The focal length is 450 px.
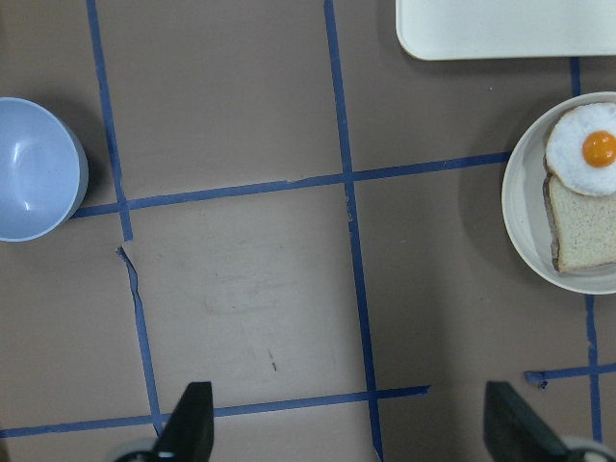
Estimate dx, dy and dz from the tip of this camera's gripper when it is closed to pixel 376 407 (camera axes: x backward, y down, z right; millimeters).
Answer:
(-326, 133, 60)

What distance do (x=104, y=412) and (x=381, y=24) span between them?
0.51 m

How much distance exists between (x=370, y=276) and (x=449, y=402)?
164 mm

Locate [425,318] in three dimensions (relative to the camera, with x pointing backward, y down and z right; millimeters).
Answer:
(-475, 91, 123)

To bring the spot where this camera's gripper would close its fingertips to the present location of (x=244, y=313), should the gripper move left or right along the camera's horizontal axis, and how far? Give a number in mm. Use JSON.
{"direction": "left", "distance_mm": 83}

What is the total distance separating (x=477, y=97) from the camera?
1.486 feet

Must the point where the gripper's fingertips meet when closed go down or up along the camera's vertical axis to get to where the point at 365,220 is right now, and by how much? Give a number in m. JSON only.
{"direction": "up", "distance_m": 0.070}

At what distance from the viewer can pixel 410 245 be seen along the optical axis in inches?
18.44

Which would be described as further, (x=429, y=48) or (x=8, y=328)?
(x=8, y=328)

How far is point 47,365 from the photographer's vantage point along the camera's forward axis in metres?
0.49

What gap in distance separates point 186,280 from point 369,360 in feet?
0.70

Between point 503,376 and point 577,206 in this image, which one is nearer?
point 577,206

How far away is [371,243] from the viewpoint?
46.9 cm

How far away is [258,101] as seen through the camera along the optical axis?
45.8 centimetres

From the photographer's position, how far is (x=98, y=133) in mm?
464

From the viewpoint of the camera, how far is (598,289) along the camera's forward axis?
444mm

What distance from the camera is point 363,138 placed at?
1.506ft

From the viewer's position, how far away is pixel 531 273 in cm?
46.8

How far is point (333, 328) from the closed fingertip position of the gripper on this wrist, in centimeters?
32.2

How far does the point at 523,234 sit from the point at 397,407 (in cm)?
22.7

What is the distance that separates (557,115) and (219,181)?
1.121ft

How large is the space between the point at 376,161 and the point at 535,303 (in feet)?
0.74

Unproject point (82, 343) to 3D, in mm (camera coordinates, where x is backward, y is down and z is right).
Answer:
(-486, 120, -249)

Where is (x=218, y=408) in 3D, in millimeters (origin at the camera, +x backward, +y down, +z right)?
(-490, 193, -102)

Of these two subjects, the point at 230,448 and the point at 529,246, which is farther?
the point at 230,448
